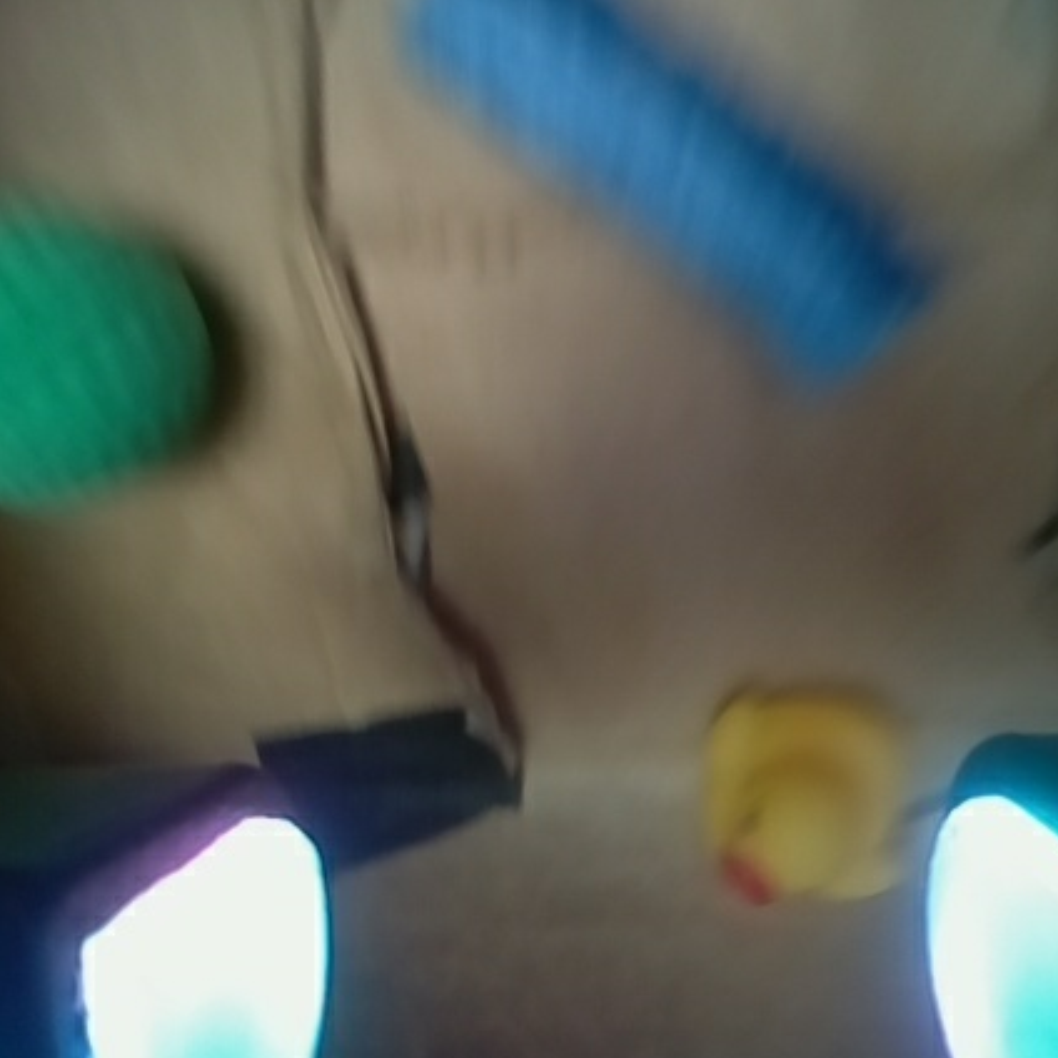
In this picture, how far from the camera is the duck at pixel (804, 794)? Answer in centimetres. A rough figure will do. 15 centimetres
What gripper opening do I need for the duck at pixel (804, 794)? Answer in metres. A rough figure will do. 0.04 metres
